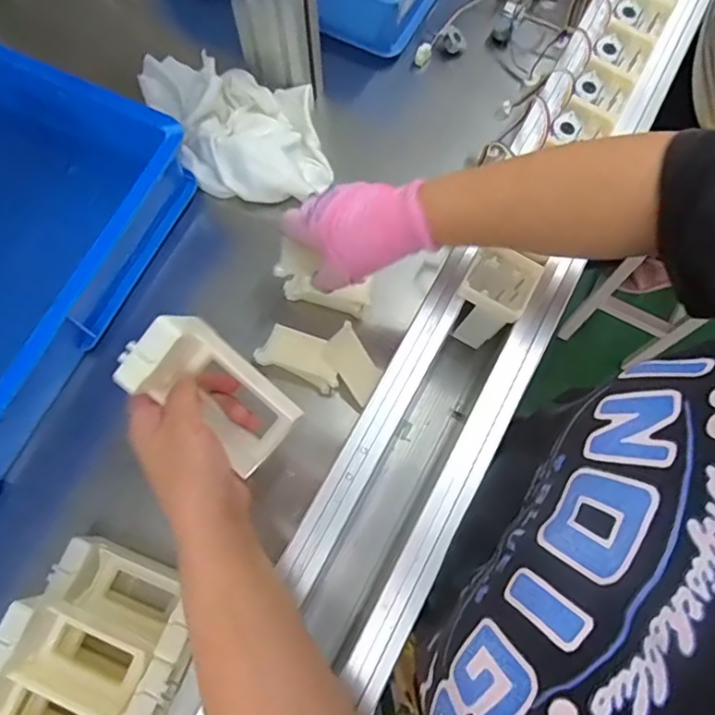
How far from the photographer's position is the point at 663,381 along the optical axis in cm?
27.5

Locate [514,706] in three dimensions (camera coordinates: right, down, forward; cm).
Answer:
(6.2, 13.9, 22.5)

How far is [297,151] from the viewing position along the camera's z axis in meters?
0.64

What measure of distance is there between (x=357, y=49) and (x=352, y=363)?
41.7 cm

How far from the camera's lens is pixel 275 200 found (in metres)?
0.62

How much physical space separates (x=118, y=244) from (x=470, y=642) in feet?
1.72

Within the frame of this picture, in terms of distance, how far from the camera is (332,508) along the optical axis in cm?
41.7

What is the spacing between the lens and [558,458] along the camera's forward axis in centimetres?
29.9

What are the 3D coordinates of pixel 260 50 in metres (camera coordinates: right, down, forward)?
(-0.107, -0.341, 0.629)

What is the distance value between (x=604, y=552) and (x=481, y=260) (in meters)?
0.27

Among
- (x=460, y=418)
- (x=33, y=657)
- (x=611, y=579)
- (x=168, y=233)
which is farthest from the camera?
(x=168, y=233)

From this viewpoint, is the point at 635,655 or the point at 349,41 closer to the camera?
the point at 635,655

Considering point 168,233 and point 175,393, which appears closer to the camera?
point 175,393

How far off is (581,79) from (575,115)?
0.04m

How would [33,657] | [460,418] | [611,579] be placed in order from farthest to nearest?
[460,418] → [33,657] → [611,579]

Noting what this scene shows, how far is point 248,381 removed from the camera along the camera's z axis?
1.155 ft

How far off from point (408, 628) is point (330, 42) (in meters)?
0.66

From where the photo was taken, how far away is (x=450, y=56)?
2.361 feet

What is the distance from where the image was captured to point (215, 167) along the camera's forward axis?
63.0cm

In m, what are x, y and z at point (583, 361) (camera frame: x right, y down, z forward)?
(0.576, 0.011, 1.443)

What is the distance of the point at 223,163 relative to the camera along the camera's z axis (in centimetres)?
61.7

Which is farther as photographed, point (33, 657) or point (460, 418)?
point (460, 418)

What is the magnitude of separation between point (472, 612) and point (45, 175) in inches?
26.76
